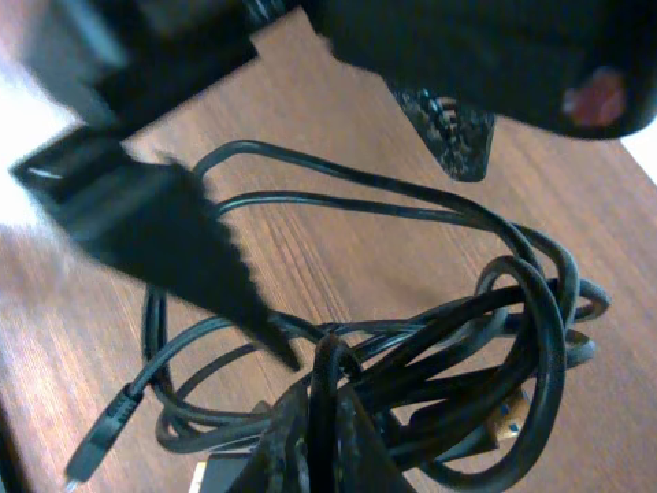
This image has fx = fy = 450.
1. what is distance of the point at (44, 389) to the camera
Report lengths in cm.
44.4
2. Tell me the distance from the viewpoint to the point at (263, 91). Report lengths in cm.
54.0
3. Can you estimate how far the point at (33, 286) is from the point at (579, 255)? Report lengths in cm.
59.4
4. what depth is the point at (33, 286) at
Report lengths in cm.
47.2
